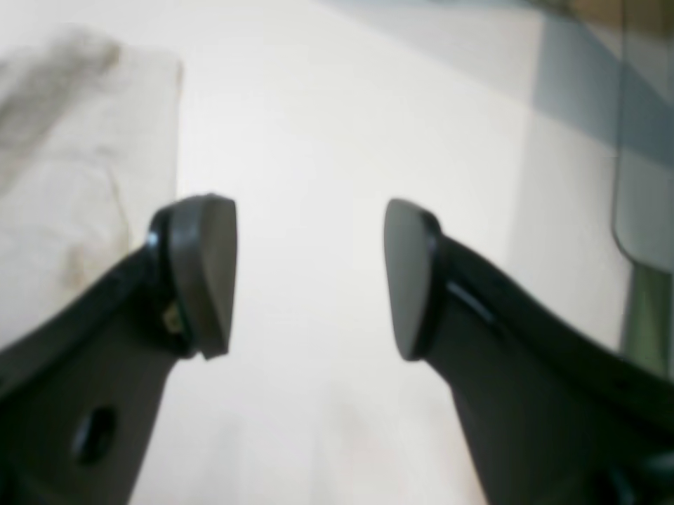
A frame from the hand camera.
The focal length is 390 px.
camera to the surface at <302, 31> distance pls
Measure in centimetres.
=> about 31.1 centimetres
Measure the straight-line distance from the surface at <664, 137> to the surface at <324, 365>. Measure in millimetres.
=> about 407 millimetres
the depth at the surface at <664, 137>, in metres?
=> about 0.400 metres
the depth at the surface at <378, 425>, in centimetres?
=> about 26.4 centimetres
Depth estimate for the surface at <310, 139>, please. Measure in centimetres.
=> about 29.1 centimetres
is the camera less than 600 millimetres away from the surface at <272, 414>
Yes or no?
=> yes
